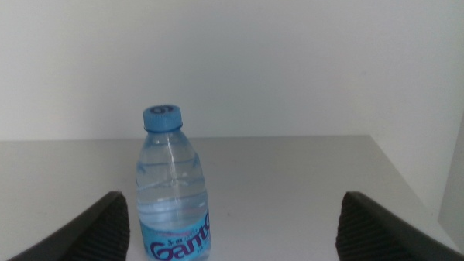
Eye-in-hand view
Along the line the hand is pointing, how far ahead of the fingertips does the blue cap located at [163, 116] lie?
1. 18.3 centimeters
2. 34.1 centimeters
1. 18.3 centimeters
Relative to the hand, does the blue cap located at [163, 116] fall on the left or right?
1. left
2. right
1. left
